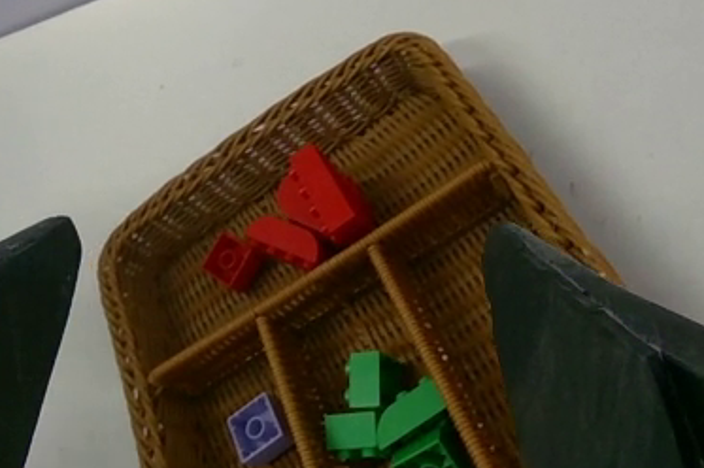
If you slide a card upward over the picture from the bottom, which of the green lego at (429, 465) or the red lego at (233, 261) disappears later? Answer in JSON.
Answer:
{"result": "the red lego"}
Sweeping your eyes across the image from left to right, which do you reach first, the green lego at (429, 465) or the red lego at (233, 261)? Answer in JSON.
Answer:
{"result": "the red lego"}
Mirror the photo across its vertical centre line. From the red lego at (233, 261), which way is the green lego at (429, 465) now, left or right? Answer in JSON.
Answer:
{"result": "left"}
